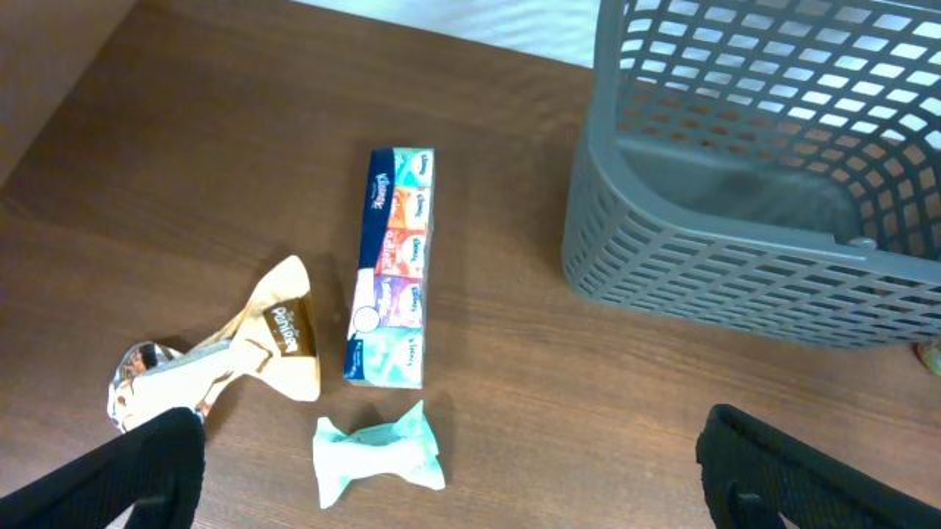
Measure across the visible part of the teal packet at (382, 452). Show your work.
Actual size: about 11.4 cm
Endpoints: (313, 464), (435, 444)
Size in pixels = sqrt((435 - 313)^2 + (464 - 444)^2) = 124 px
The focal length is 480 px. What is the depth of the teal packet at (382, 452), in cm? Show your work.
Distance from the camera = focal length * actual size / size in pixels = 480 * 11.4 / 124 = 44.1 cm
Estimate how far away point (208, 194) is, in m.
0.573
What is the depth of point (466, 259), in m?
0.565
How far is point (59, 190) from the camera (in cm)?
56.1
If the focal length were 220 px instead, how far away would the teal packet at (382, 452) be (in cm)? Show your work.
Distance from the camera = focal length * actual size / size in pixels = 220 * 11.4 / 124 = 20.2 cm
